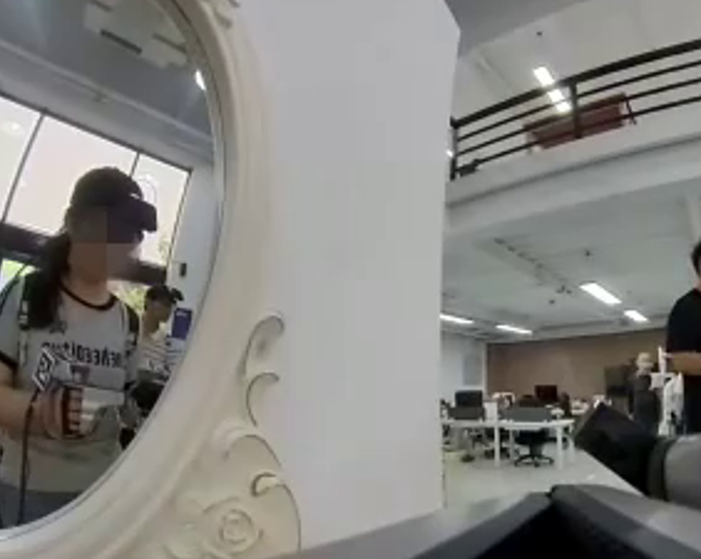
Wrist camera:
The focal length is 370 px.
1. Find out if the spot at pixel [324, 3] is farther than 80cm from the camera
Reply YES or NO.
NO
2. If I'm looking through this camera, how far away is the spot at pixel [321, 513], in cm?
about 46.3cm
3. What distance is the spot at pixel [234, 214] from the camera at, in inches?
about 17.2in
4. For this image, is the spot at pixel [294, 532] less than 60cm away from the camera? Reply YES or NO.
YES
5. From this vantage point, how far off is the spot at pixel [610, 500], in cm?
about 6.9cm
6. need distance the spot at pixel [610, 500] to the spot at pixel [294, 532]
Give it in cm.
about 43.2cm
